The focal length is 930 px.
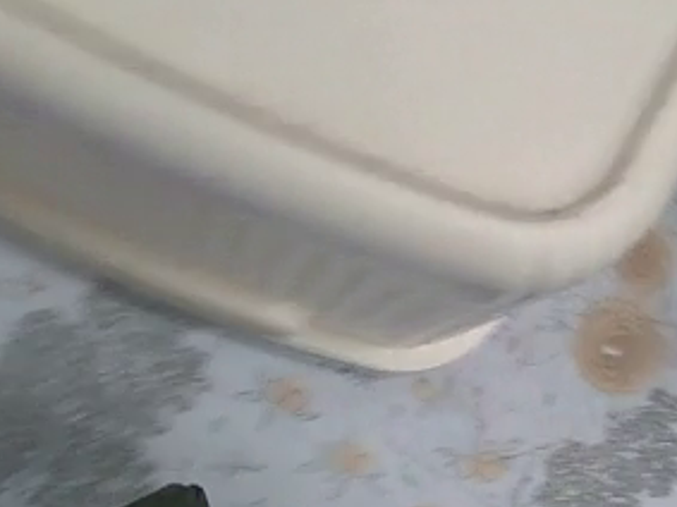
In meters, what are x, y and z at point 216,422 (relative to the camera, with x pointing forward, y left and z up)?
(0.371, 0.047, -0.066)

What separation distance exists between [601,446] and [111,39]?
0.280 m

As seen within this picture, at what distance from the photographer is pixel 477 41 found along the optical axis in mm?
197

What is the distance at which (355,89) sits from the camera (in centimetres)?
19.2

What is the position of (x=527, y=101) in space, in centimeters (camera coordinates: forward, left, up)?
(19.6, -3.9, 3.2)

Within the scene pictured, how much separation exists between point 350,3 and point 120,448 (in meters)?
0.228

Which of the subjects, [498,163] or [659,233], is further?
[659,233]

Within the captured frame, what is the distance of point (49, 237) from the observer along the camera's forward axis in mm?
359

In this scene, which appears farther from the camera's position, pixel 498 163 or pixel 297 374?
pixel 297 374

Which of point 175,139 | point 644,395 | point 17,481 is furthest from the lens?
point 644,395

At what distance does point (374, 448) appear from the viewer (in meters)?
0.376

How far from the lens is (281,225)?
0.200 metres

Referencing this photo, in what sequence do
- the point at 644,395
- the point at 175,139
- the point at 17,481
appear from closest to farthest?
the point at 175,139
the point at 17,481
the point at 644,395

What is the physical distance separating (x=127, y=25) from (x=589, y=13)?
0.304 feet

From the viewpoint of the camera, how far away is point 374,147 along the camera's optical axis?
0.191m

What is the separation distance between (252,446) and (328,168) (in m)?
0.207

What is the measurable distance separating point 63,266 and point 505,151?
0.226 metres

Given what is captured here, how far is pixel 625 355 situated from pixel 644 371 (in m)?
0.012

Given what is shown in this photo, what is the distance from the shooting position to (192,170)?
188mm

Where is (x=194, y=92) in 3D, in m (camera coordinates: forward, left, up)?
(0.188, 0.026, 0.030)

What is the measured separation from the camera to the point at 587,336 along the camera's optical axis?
39.3 centimetres

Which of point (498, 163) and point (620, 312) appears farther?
point (620, 312)

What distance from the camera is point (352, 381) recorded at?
1.244 feet
